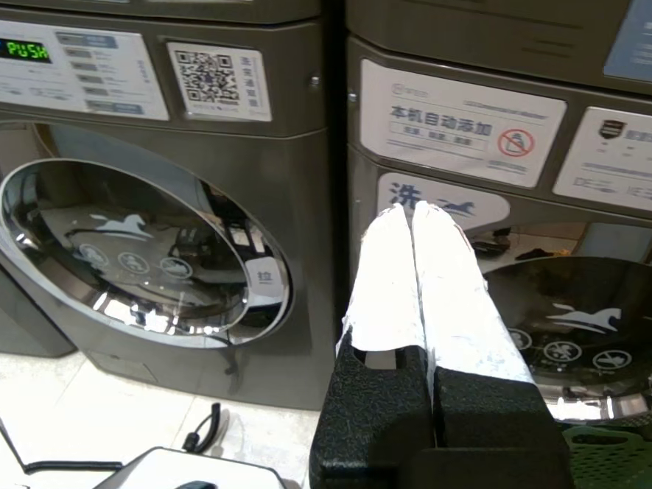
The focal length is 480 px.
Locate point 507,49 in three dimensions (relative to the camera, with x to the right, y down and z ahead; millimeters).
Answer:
(149, -160, 378)

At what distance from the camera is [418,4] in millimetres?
378

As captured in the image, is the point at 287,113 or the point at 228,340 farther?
the point at 228,340

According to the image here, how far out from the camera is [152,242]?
2.598 feet

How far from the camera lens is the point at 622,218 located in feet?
1.521

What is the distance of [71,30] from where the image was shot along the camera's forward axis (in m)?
0.499

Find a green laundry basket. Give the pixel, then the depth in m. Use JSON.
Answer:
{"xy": [634, 465], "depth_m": 0.902}

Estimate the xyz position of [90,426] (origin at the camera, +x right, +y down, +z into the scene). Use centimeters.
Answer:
(-57.2, 44.6, 122.6)

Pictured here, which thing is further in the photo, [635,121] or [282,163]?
[282,163]

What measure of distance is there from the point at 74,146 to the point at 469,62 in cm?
51.4

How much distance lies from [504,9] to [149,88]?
375 millimetres

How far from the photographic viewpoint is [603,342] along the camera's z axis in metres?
0.658

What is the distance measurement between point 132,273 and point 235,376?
0.378 m

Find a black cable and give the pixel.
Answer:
(202, 433)

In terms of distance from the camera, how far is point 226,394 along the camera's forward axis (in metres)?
1.211

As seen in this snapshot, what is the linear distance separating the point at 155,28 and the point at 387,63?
234 mm

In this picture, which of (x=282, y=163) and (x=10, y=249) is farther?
(x=10, y=249)

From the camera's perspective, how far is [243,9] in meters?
0.447

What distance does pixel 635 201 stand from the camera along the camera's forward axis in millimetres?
443
